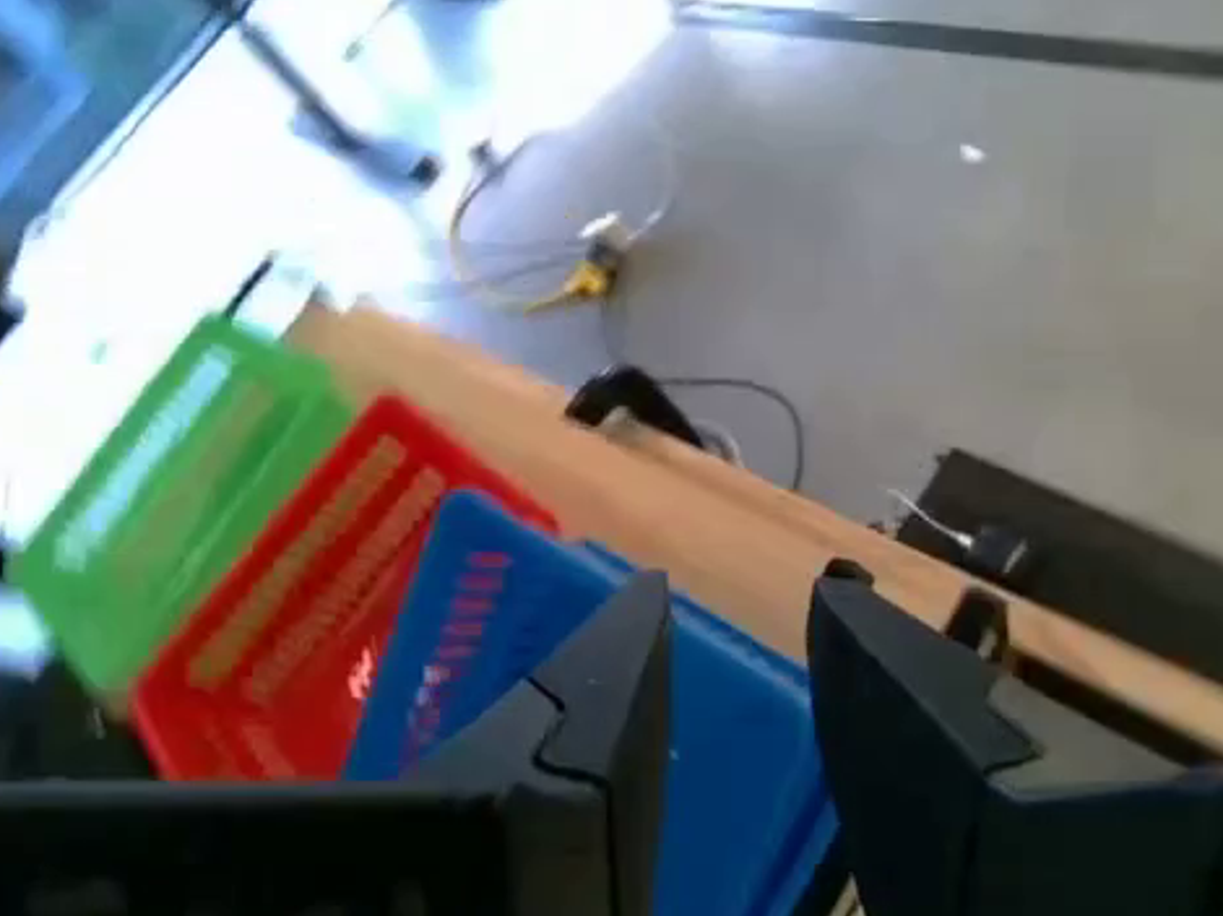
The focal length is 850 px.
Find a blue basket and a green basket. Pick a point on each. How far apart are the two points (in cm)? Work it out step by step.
Blue basket: at (506, 586), depth ≈ 27.0 cm
Green basket: at (235, 420), depth ≈ 39.1 cm
Gap in the image plane ≈ 16.0 cm
Depth gap = 39.1 - 27.0 = 12.1 cm
Distance = √(gap in the image plane² + depth gap²) = √(16.0² + 12.1²) = 20.1 cm
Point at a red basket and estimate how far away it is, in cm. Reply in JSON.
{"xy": [251, 690], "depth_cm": 33.1}
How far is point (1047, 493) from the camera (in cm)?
78.9
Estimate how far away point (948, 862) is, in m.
0.066
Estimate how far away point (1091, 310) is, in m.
1.409
